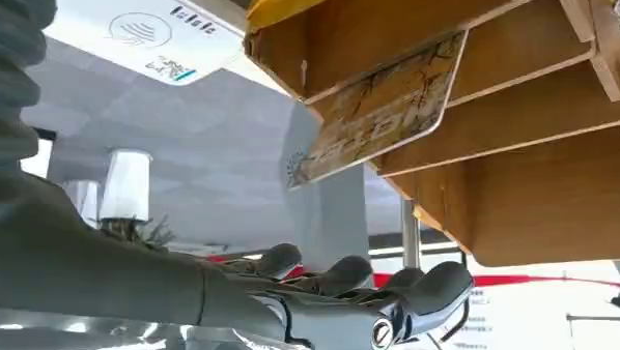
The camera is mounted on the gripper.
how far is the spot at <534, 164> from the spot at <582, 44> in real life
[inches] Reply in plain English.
About 4.5 in.
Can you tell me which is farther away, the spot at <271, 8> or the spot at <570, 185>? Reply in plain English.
Probably the spot at <570, 185>.
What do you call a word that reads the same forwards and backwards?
A palindrome.
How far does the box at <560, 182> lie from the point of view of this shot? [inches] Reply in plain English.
Looks like 8.4 in.
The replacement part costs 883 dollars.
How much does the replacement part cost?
The replacement part costs 883 dollars.
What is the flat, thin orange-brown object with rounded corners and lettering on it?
A printed card.
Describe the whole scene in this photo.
A dark grey robotic hand with jointed fingers reaches across the lower part of the view. Above it are brown wooden compartments with a printed card at their edge, and a white device with a curved-wave symbol is at the upper left. The background shows a grey surface, white objects and a bright area with a red stripe.
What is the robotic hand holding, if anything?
Nothing.
